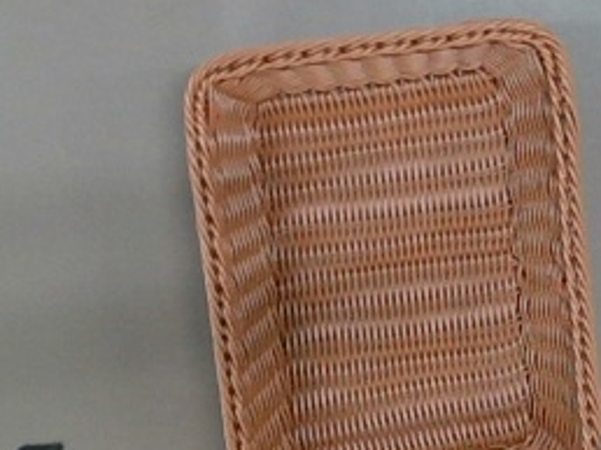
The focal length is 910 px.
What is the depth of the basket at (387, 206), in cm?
58.5
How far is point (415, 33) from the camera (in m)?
0.56
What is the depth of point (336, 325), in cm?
63.8
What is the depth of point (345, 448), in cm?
64.9
